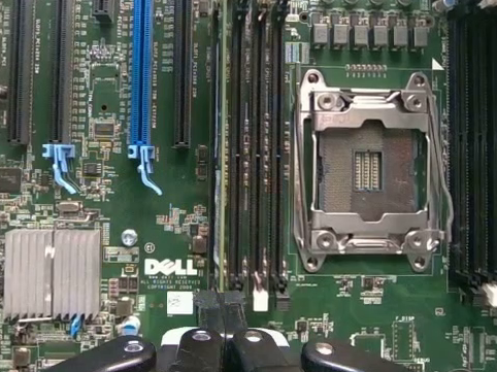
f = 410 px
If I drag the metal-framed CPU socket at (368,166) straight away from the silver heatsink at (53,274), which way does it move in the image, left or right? right
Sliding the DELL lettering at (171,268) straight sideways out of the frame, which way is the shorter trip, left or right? left
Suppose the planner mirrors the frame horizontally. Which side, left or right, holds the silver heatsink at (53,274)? right
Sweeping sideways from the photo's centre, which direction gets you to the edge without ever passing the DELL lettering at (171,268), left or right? right
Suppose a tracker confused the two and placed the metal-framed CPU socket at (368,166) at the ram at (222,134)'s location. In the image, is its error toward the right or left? left
